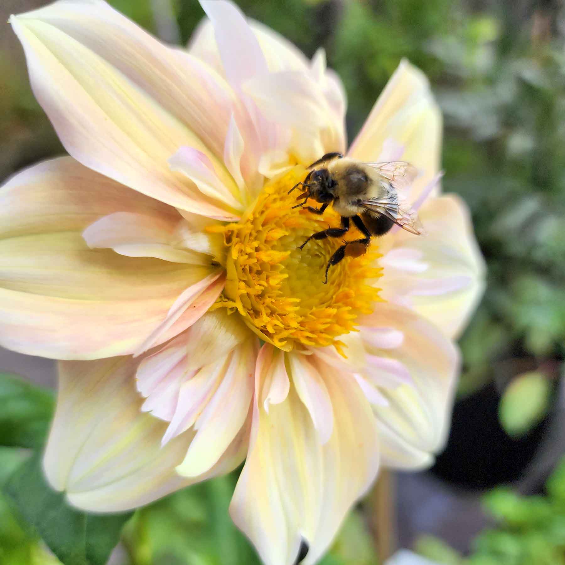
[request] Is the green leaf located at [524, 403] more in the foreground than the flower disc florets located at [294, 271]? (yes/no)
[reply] no
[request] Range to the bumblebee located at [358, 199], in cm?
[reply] 9.2 cm
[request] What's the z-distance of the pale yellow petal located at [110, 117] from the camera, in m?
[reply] 0.076 m
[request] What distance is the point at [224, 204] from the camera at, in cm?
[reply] 8.3 cm
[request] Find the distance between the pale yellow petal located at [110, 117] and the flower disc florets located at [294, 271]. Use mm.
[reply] 28 mm
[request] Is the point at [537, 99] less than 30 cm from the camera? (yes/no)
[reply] yes
